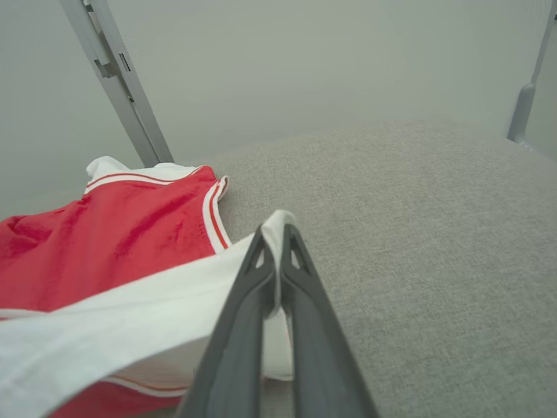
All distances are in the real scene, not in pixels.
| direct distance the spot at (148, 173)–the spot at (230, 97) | 396 mm |
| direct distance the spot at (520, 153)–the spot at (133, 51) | 664 mm |
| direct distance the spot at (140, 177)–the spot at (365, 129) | 290 mm |
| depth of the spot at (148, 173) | 319 mm |
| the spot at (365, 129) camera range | 391 mm |
